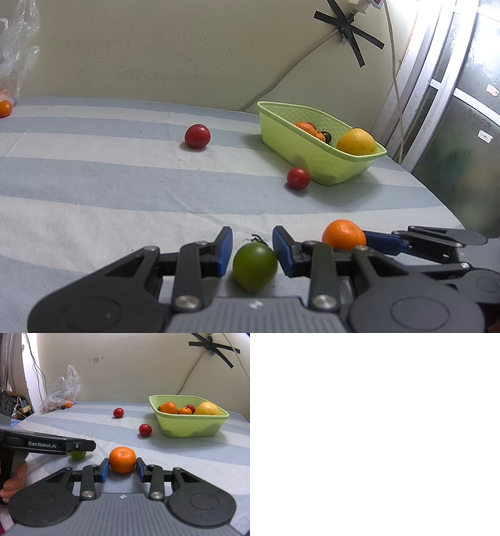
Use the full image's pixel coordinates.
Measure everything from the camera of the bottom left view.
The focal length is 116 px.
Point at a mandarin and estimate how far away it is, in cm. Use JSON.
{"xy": [122, 462], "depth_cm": 12.4}
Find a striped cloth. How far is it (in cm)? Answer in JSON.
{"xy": [195, 458], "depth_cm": 15.4}
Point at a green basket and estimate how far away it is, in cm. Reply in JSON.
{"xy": [194, 428], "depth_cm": 18.2}
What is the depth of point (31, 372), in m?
0.615
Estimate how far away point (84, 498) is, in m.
0.053
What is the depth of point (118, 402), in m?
0.503
